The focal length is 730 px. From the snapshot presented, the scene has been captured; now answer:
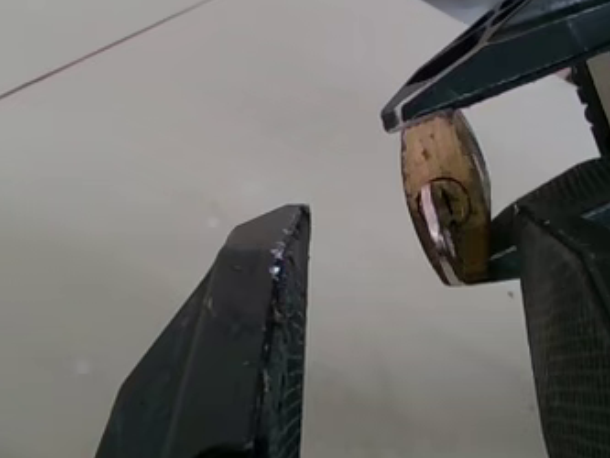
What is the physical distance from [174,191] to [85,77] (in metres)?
0.080

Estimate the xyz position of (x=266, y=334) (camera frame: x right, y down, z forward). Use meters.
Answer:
(-0.004, 0.010, 0.070)

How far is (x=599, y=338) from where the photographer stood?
0.070m

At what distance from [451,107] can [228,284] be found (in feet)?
0.148

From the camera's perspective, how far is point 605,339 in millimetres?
69

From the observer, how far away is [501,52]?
104 millimetres

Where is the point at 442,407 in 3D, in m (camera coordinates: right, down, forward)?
(0.049, 0.063, 0.258)

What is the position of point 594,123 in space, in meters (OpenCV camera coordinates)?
(0.068, -0.025, 0.165)

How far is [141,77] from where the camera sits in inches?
13.64

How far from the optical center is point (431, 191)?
10.3 centimetres

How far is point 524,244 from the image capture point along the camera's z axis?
10.8cm

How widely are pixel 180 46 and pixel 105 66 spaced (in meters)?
0.058

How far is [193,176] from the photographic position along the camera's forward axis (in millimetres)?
302

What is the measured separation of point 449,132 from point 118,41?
300 mm

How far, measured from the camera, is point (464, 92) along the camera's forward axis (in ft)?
0.337

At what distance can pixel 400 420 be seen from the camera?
24.5 cm
